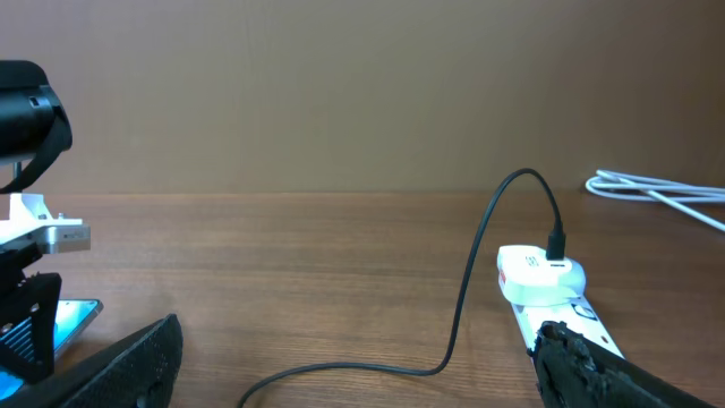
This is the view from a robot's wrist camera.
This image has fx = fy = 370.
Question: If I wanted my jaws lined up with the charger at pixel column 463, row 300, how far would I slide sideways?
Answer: 97 millimetres to the right.

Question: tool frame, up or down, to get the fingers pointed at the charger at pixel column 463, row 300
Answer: Down.

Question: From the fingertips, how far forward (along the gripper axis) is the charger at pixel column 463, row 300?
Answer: ~205 millimetres.

